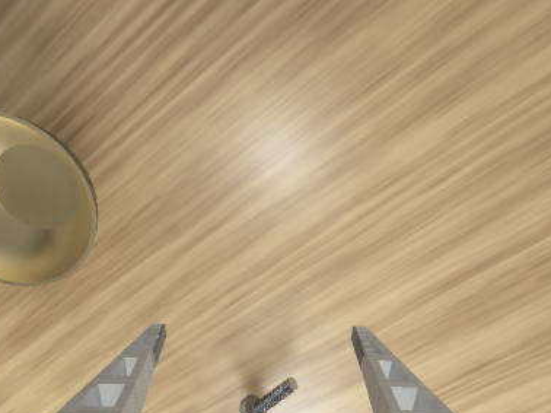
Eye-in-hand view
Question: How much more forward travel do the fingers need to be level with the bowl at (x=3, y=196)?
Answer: The bowl at (x=3, y=196): 12.1 cm.

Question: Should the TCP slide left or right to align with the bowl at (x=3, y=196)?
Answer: I'm going with left.

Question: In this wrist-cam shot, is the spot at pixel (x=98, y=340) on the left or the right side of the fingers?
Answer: Left, as far as I can tell.

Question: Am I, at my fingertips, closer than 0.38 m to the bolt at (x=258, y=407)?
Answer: yes

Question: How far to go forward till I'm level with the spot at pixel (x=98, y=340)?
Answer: The spot at pixel (x=98, y=340): 12.3 cm.

